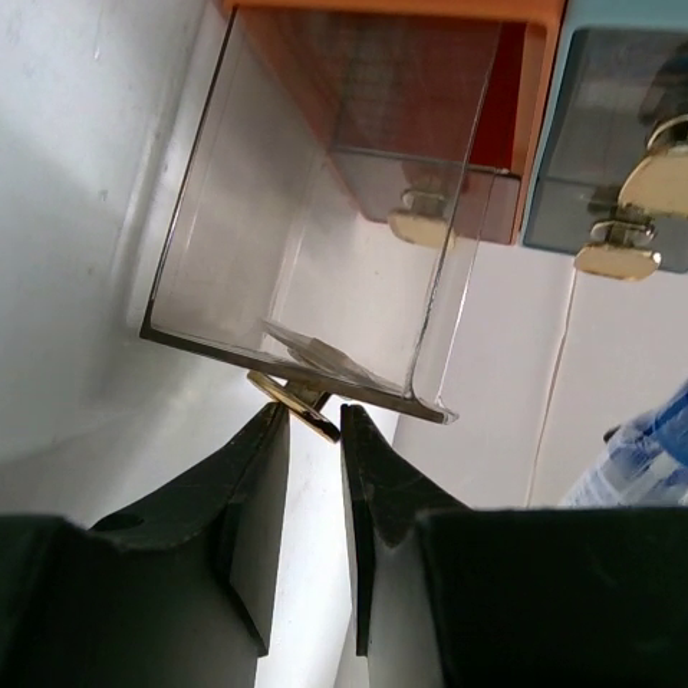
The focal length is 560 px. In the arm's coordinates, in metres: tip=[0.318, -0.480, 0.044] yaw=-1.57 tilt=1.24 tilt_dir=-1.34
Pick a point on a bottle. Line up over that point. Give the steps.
Bottle: at (680, 453)
Going straight down, the gripper lands at: (194, 385)
Gap right in the image ≈ 0.024 m
Gap up in the image ≈ -0.007 m
Image right, in the arm's axes = (cos(yaw), sin(yaw)) = (cos(-1.57), sin(-1.57)) = (0.001, -1.000)
Image up, in the arm's axes = (-sin(yaw), cos(yaw)) = (1.000, 0.001)
Move = gap right × image right + gap up × image up = 0.024 × (0.001, -1.000) + (-0.007) × (1.000, 0.001) = (-0.007, -0.024) m
New position = tip + move = (0.318, -0.480) + (-0.007, -0.024) = (0.311, -0.504) m
Distance to move = √((-0.007)² + (-0.024)²) = 0.025 m
Lined up to begin with (within 0.02 m)? 0.025 ≥ 0.02, so no
